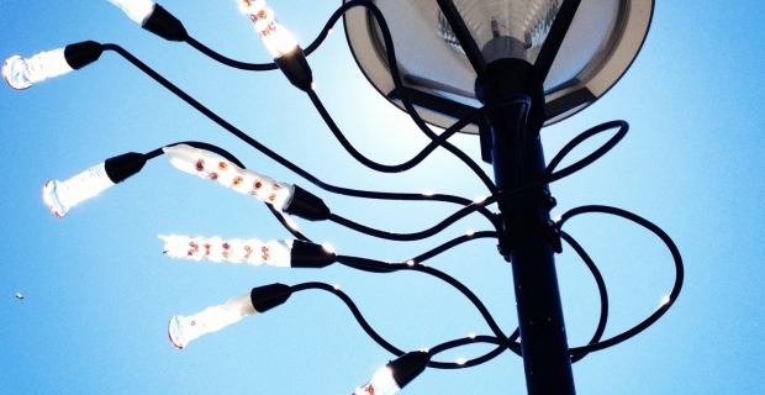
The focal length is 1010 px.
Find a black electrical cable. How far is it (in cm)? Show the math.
Location: (280, 158)
Edge pixels: (103, 47), (495, 225)
Size in the image = √((495 − 103)² + (225 − 47)²) = 431 px
Real size ≈ 66.7 cm
Distance from the camera = focal length × real size / size in the image = 1010 × 66.7 / 431 = 156.3 cm
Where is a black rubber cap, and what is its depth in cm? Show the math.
Location: (310, 256)
Edge pixels: (290, 252), (336, 259)
Size in the image = √((336 − 290)² + (259 − 252)²) = 47 px
Real size ≈ 7.0 cm
Distance from the camera = focal length × real size / size in the image = 1010 × 7.0 / 47 = 150.4 cm
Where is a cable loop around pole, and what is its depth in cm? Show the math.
Location: (666, 300)
Edge pixels: (628, 211), (634, 335)
Size in the image = √((634 − 628)² + (335 − 211)²) = 124 px
Real size ≈ 18.7 cm
Distance from the camera = focal length × real size / size in the image = 1010 × 18.7 / 124 = 152.3 cm
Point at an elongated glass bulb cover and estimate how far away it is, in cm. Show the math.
Location: (228, 249)
Edge pixels: (164, 246), (289, 254)
Size in the image = √((289 − 164)² + (254 − 246)²) = 125 px
Real size ≈ 18.7 cm
Distance from the camera = focal length × real size / size in the image = 1010 × 18.7 / 125 = 151.1 cm
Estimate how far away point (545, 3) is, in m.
1.737
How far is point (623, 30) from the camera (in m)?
1.767
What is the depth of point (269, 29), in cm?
149.4
